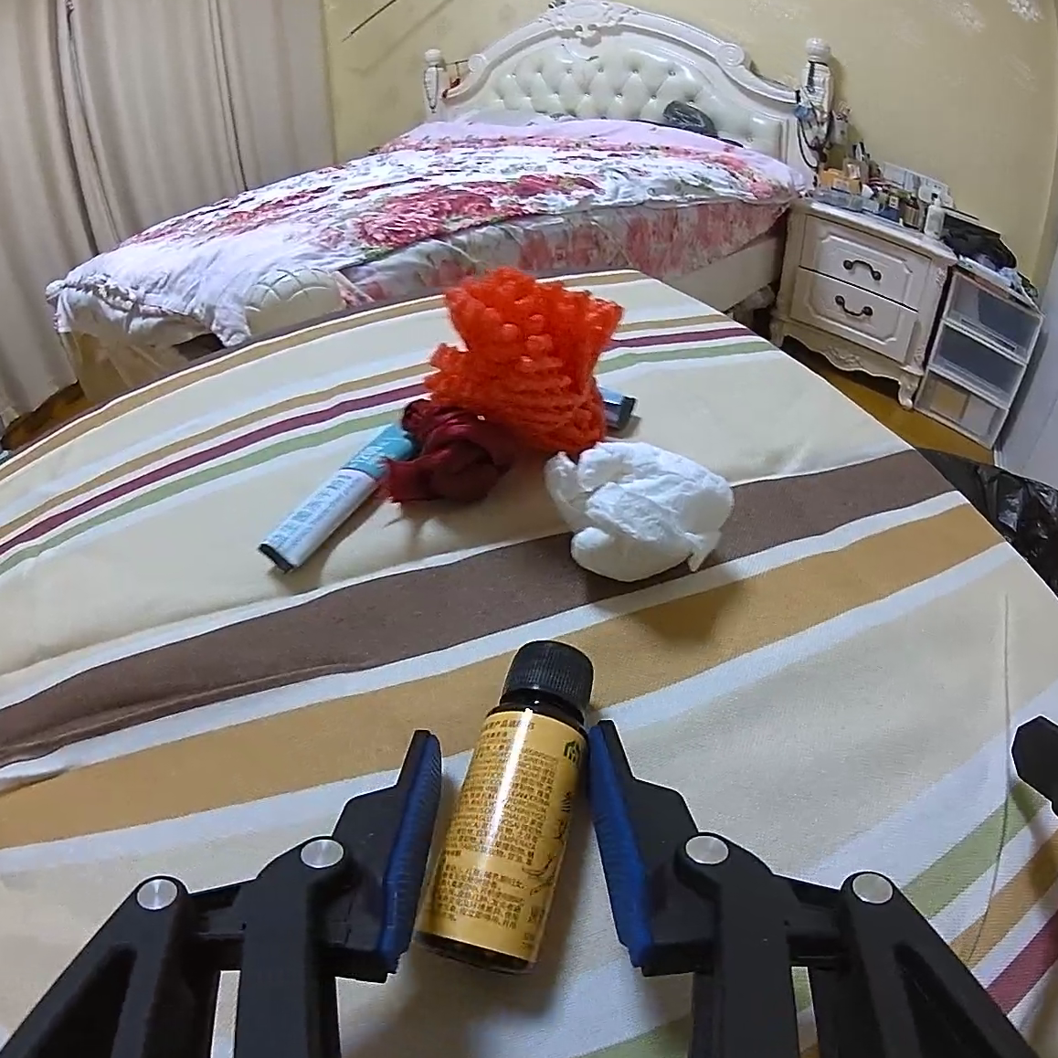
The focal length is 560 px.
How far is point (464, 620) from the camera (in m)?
0.154
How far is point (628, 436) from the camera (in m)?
0.207
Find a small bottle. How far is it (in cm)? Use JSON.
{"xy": [496, 870], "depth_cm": 9.4}
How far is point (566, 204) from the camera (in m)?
0.654
